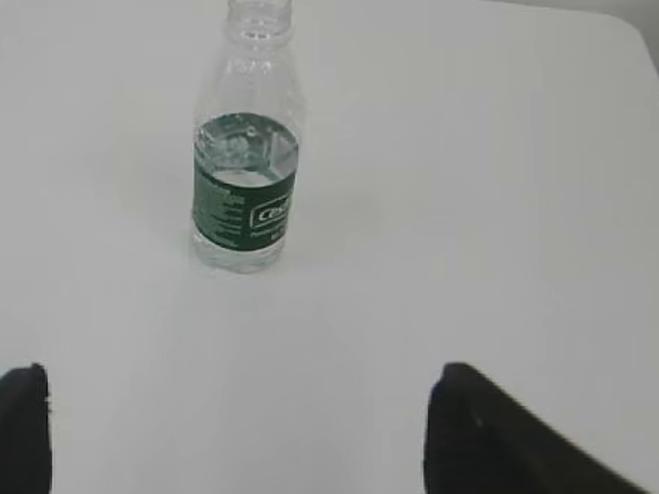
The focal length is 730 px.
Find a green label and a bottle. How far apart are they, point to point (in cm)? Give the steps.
Green label: pixel (243, 218), depth ≈ 40.3 cm
Bottle: pixel (249, 112), depth ≈ 36.3 cm
Gap across the image ≈ 5.2 cm
Depth gap = 40.3 - 36.3 = 4.0 cm
Total distance = sqrt(gap across the image^2 + depth gap^2) = sqrt(5.2^2 + 4.0^2) = 6.6 cm
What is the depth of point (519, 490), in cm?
8.8
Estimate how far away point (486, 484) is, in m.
0.10
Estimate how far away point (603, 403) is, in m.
0.40
